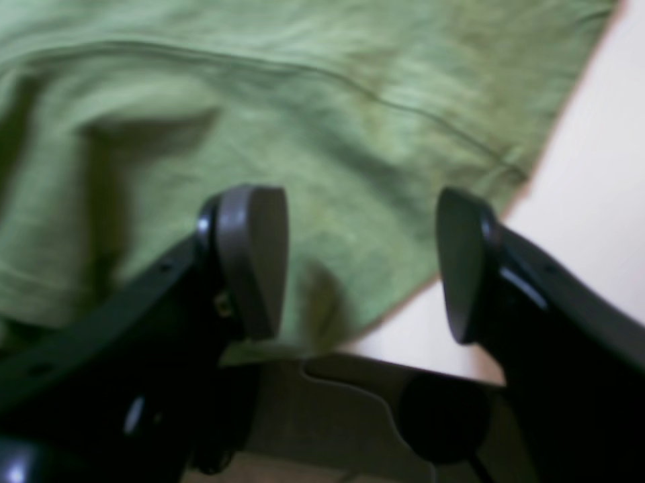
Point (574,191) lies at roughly 0.140 m from the camera.
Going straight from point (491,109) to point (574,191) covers 0.048 m.
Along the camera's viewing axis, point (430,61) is 0.146 m out.
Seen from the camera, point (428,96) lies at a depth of 0.145 m.
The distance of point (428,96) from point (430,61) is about 0.015 m.
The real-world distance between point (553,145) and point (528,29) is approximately 0.049 m.
